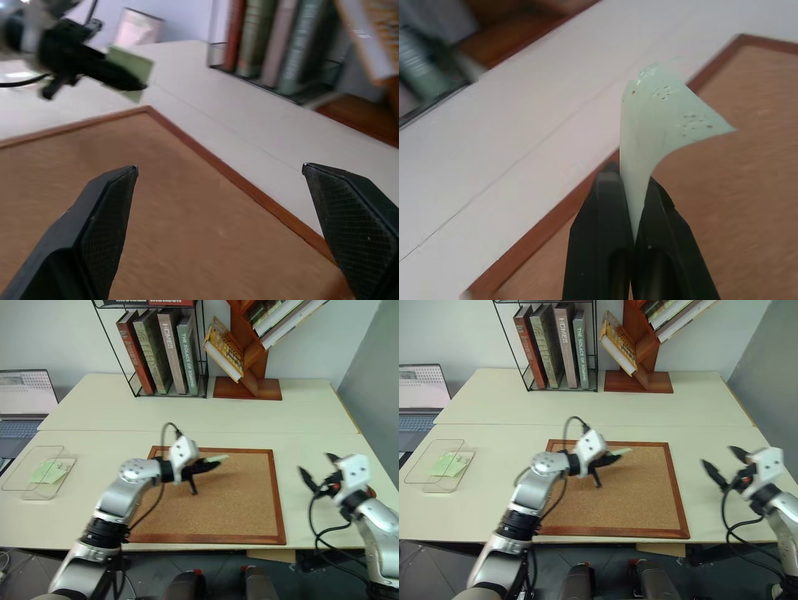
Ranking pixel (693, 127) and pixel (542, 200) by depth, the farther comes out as pixel (542, 200).
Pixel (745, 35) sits 328 mm from the camera.
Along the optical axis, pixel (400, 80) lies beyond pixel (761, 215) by 188 mm.
